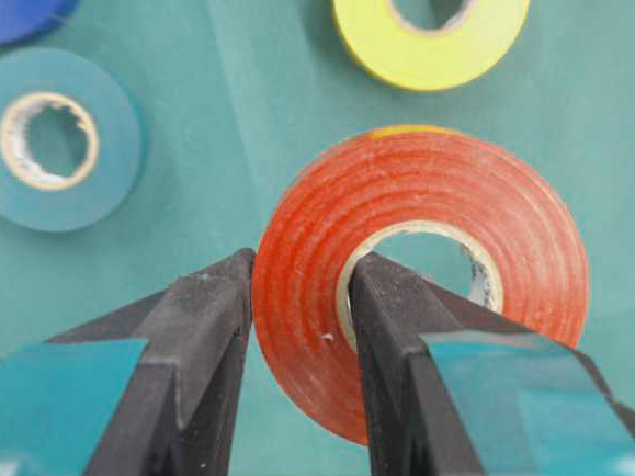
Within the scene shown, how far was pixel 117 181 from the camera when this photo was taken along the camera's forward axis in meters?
0.275

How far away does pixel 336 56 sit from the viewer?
28.9 centimetres

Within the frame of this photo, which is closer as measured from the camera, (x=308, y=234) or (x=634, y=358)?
(x=308, y=234)

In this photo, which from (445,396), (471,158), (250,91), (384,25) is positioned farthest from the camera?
(250,91)

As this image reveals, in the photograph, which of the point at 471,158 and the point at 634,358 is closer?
the point at 471,158

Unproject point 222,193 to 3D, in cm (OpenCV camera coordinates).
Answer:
(-4.0, -1.9, 29.6)

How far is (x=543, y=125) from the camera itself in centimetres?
29.7

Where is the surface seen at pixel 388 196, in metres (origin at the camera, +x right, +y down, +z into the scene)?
(0.014, -0.008, 0.134)

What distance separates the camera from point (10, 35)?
263 mm

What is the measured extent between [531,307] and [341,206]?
0.141 ft

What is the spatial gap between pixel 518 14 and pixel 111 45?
0.162 metres

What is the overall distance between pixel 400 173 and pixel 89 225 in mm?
198

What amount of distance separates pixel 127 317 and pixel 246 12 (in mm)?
204

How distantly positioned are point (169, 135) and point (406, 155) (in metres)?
0.179

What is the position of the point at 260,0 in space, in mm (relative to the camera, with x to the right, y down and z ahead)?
(-23, -97, 283)

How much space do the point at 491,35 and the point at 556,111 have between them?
0.049m

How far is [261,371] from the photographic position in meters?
0.309

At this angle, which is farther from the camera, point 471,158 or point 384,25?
point 384,25

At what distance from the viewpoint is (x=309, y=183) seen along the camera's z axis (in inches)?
5.27

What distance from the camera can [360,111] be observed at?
293 millimetres

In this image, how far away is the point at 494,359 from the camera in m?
0.082

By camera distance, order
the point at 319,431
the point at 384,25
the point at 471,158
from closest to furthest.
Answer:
the point at 471,158
the point at 384,25
the point at 319,431

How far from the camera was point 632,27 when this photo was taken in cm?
29.1
